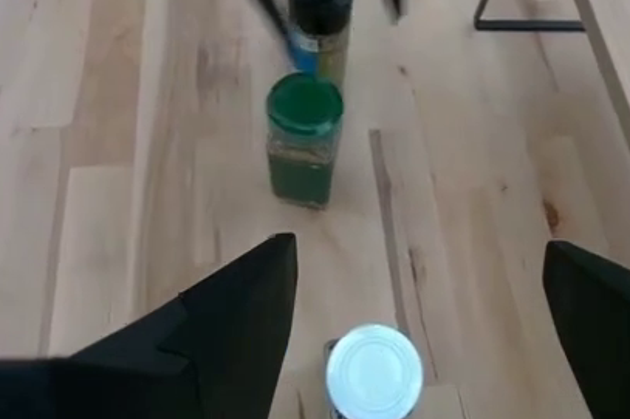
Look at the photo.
What side-to-side motion aligns the claw with the white lid at 372,365? Left by 0.013 meters
Relative to my fingertips, how far to the side is the dark-lidded jar at 304,98? Left by 0.052 meters
Tell me how much farther the gripper must advance to line up with the white lid at 372,365. Approximately 0.090 meters
How far forward of the tool tip is the dark-lidded jar at 304,98, along the tool axis? Approximately 0.191 meters
